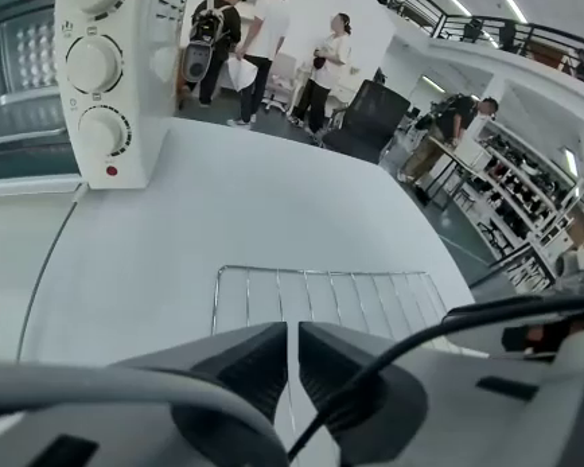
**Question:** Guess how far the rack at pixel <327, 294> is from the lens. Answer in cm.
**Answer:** 22.2 cm.

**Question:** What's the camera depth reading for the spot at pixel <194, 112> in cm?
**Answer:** 211.7 cm.

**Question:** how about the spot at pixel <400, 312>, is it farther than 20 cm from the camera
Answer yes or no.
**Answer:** Yes.

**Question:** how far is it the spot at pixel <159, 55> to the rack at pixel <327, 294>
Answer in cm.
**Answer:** 33.5 cm.

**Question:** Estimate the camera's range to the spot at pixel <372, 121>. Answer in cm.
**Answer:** 158.5 cm.

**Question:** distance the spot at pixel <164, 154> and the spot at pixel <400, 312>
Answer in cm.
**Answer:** 41.6 cm.

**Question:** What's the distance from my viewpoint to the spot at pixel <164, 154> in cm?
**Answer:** 28.1 cm.

